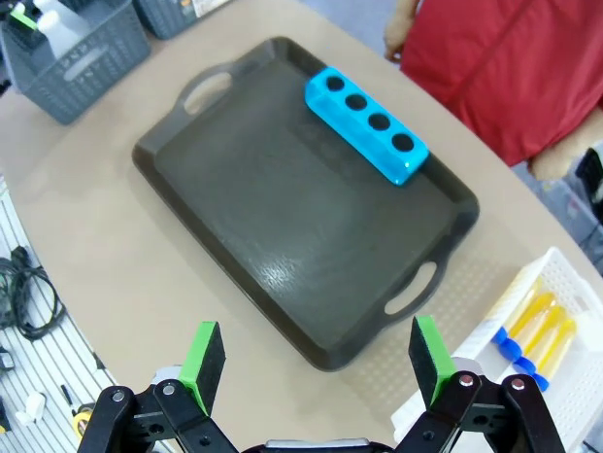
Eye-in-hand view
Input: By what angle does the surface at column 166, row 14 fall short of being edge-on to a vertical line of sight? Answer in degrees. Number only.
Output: 4
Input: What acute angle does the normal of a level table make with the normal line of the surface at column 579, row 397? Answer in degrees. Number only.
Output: 87
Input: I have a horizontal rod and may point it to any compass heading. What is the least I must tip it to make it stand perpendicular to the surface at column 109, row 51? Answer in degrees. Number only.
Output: 5
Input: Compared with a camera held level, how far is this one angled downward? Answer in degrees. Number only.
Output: 76
